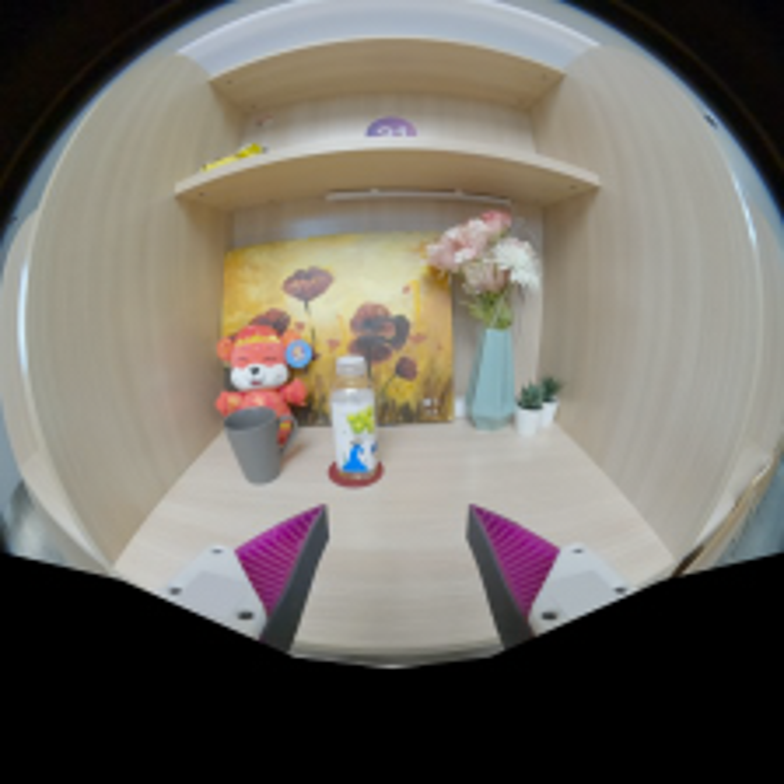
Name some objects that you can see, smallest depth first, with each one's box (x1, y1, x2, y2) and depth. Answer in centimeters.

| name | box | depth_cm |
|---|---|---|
| gray mug | [224, 406, 298, 483] | 39.3 |
| clear plastic bottle | [329, 357, 378, 480] | 40.9 |
| pink and white flower | [444, 220, 494, 262] | 43.9 |
| pink and white flower | [427, 238, 458, 273] | 48.8 |
| red bear plush toy | [217, 326, 308, 444] | 51.3 |
| teal vase | [466, 329, 514, 430] | 56.2 |
| small potted plant | [514, 385, 542, 438] | 57.0 |
| small potted plant | [542, 378, 564, 427] | 59.1 |
| yellow flower painting | [220, 231, 455, 424] | 59.4 |

